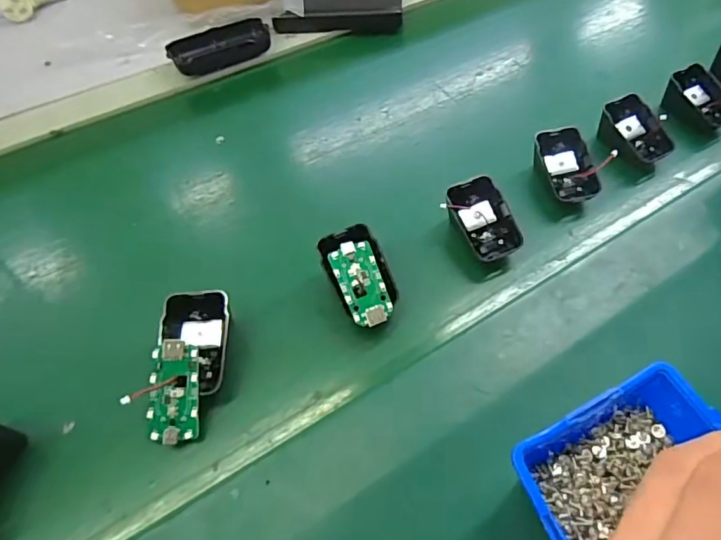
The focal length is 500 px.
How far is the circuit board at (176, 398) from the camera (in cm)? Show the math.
Opposite edges: (174, 339), (174, 445)
True size ≈ 6.9 cm
Size in pixels = 445 - 339 = 106 px
Distance from the camera = focal length × true size / size in pixels = 500 × 6.9 / 106 = 32.5 cm
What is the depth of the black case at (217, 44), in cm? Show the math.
Opposite edges: (173, 63), (270, 31)
True size ≈ 11.6 cm
Size in pixels = √((270 - 173)² + (63 - 31)²) = 102 px
Distance from the camera = focal length × true size / size in pixels = 500 × 11.6 / 102 = 56.9 cm
